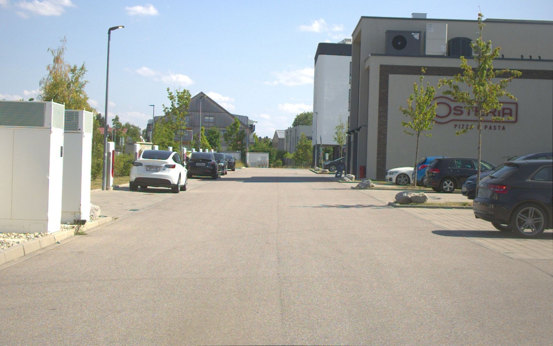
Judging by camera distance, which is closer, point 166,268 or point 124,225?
point 166,268

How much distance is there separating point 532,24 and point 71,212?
43594 millimetres

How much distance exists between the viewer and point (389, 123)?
54.2 meters

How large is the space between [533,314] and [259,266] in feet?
14.8

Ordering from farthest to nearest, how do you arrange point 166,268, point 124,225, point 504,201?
1. point 124,225
2. point 504,201
3. point 166,268

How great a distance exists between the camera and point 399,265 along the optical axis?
13.2 metres

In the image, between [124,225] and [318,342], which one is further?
[124,225]

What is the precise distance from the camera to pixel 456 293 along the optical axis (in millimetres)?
10755

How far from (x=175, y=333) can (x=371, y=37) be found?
50519 millimetres

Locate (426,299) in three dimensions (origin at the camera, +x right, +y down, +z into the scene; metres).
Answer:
(1.60, 1.36, 10.38)

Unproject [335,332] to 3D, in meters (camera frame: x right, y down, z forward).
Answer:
(0.53, 1.41, 8.60)

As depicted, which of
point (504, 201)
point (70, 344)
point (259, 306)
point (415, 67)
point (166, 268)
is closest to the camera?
point (70, 344)

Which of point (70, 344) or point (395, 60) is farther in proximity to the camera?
point (395, 60)

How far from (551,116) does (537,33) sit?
20.1 ft

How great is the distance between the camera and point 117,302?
10.1 m

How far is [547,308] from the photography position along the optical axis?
9872mm

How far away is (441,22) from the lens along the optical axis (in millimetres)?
55987

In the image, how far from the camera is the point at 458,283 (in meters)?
11.5

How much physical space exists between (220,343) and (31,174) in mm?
9550

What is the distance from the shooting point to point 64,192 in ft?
56.3

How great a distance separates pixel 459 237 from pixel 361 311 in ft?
27.1

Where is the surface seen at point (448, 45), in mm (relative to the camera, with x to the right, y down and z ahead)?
(9839, -6997, 55991)

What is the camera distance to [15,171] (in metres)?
16.7
